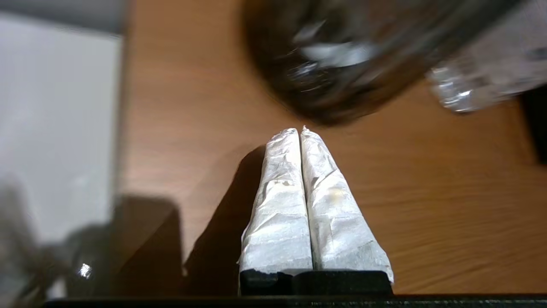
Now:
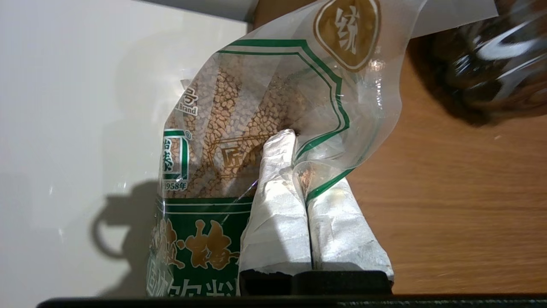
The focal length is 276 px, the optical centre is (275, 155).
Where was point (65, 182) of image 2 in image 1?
out of view
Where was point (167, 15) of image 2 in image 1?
out of view
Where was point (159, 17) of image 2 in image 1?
out of view
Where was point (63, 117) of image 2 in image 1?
out of view
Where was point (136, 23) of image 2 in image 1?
out of view
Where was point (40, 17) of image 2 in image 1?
out of view
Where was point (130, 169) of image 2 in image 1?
out of view
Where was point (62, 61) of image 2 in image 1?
out of view
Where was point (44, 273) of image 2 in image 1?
out of view
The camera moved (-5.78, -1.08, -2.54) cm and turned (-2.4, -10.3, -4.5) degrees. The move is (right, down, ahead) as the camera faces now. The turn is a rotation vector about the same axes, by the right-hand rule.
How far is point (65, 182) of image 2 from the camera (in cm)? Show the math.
In image 1: out of view, so can't triangulate
Estimated depth ≈ 22.0 cm
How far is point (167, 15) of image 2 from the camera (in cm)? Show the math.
In image 1: out of view, so can't triangulate
Estimated depth ≈ 27.4 cm
